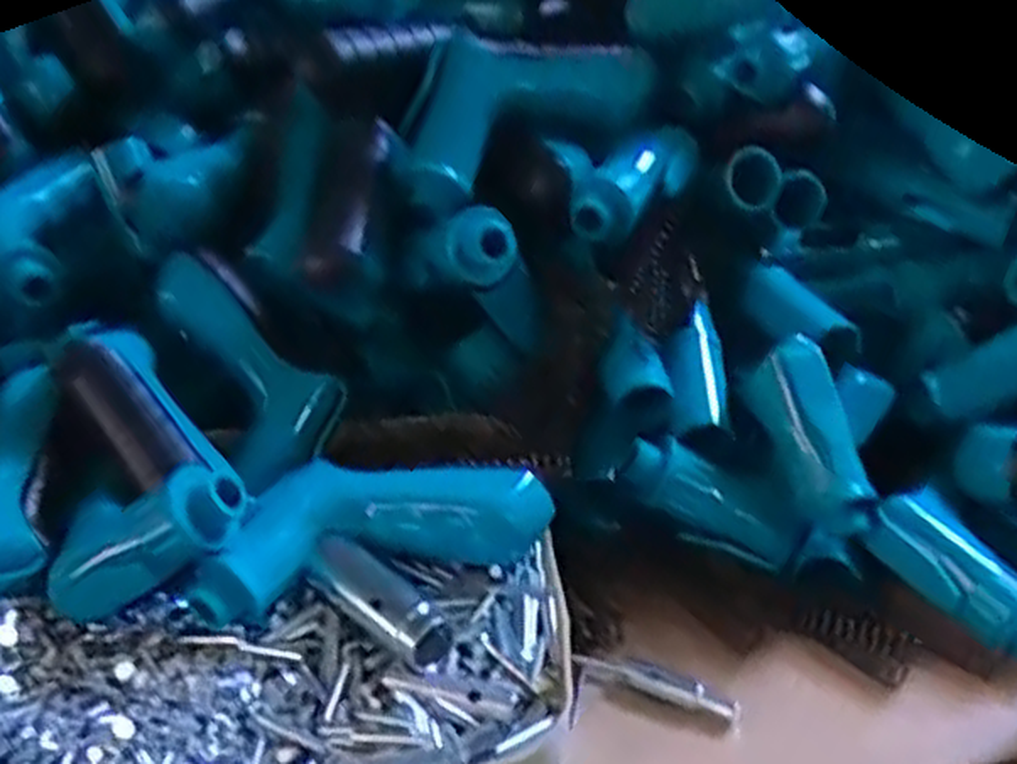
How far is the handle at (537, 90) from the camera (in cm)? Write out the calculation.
Opposite edges: (410, 165), (649, 55)
Actual span: about 12.4 cm
Apparent span = sqrt((649 - 410)^2 + (165 - 55)^2) = 263 px
Focal length: about 1050 px
Distance from the camera = focal length * actual span / apparent span = 1050 * 12.4 / 263 = 49.5 cm
